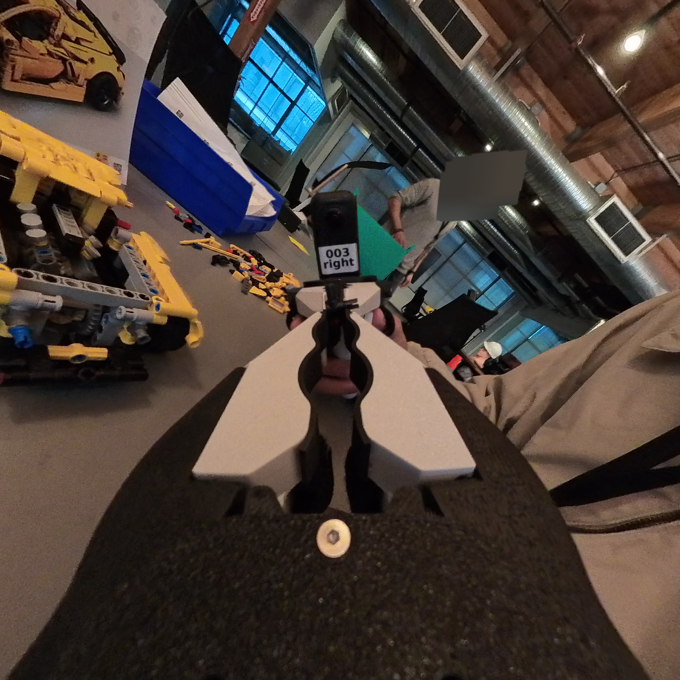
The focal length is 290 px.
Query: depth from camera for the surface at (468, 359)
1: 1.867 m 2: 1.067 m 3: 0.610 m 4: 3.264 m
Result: 4
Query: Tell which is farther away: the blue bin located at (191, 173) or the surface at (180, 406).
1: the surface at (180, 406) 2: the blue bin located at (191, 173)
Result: 2
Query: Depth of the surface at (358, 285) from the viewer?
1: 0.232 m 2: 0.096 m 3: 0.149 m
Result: 1
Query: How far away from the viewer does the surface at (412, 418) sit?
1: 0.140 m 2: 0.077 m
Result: 2
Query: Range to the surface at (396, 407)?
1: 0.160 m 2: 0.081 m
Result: 2
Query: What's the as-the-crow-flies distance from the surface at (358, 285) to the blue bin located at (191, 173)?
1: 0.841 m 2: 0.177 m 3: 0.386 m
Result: 3
